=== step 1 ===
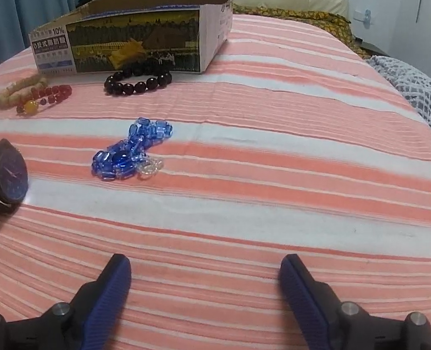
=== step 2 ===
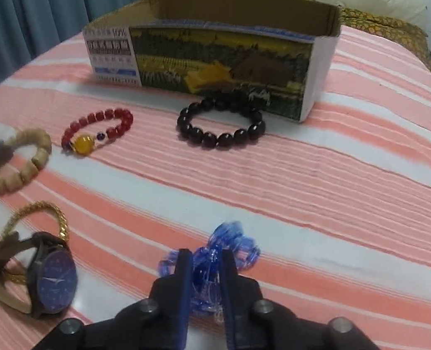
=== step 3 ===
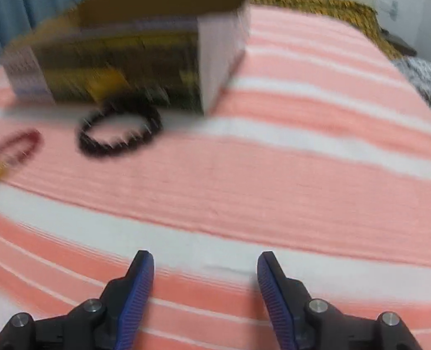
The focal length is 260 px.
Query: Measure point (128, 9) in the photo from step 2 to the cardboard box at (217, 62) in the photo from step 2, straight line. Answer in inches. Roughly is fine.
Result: Around 9 inches.
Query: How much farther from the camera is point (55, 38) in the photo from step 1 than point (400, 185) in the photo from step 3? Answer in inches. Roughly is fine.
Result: 4 inches.
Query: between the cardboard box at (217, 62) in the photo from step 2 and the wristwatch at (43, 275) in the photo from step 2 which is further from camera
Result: The cardboard box.
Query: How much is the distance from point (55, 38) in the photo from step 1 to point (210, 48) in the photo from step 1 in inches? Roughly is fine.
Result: Around 9 inches.
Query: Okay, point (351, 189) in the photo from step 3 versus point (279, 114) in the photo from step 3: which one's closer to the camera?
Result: Point (351, 189) in the photo from step 3.
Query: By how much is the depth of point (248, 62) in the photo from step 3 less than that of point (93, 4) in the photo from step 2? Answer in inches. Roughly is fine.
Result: 41 inches.
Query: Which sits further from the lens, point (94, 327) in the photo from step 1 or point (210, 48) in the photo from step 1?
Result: Point (210, 48) in the photo from step 1.
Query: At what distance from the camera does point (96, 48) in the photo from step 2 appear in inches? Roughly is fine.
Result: Around 10 inches.
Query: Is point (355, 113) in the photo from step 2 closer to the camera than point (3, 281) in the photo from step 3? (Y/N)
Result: N.
